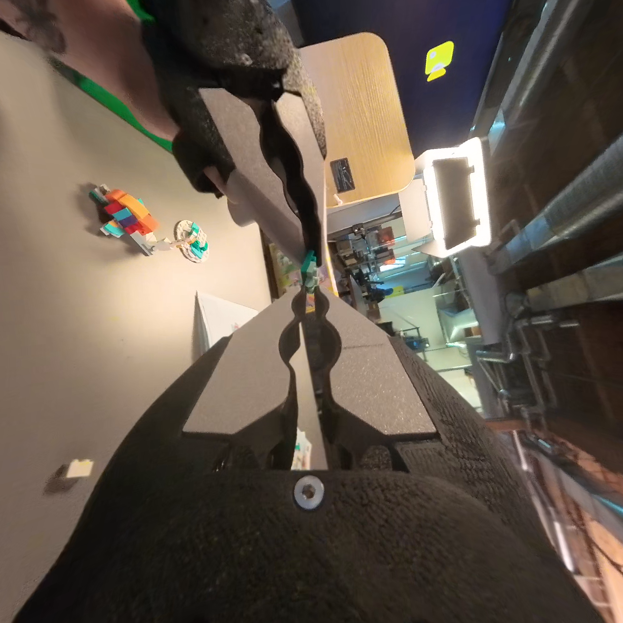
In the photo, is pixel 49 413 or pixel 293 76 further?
pixel 49 413

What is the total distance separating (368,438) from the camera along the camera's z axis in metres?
0.07

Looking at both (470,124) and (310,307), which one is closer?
(310,307)

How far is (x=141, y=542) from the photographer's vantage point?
44 millimetres

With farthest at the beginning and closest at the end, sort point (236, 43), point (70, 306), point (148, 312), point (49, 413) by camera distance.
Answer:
point (148, 312), point (70, 306), point (49, 413), point (236, 43)

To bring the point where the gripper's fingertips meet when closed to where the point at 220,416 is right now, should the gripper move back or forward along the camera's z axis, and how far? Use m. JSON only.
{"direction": "back", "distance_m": 0.085}

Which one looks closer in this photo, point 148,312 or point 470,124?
point 148,312

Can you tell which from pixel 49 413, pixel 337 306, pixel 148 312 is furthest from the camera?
pixel 148 312

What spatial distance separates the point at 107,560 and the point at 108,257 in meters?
0.30

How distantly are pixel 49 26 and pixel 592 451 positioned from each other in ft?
16.30

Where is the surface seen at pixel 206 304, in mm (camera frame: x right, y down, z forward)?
(-157, -10, 391)

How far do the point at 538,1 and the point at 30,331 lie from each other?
82.61 inches

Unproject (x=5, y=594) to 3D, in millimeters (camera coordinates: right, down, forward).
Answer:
(-187, 172, 159)

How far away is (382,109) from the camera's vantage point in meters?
0.56

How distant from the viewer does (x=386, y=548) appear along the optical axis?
4.3 cm

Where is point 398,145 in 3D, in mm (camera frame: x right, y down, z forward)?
(188, -356, 562)

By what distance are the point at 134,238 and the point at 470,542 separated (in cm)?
35.9

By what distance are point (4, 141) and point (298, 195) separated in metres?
0.25

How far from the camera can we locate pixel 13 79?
0.23 meters

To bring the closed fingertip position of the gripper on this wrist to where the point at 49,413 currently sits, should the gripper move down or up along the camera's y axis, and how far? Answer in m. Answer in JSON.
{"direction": "down", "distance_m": 0.091}

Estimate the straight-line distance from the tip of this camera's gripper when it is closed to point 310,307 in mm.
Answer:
500

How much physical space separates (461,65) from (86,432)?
222.4 centimetres

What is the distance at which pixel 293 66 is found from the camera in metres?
0.16

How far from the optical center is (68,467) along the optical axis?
0.20 meters

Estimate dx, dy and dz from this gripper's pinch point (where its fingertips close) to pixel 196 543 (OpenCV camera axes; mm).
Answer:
(-19, 52, -109)

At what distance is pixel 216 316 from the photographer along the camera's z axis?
1.321 feet

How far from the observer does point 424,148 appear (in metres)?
2.10
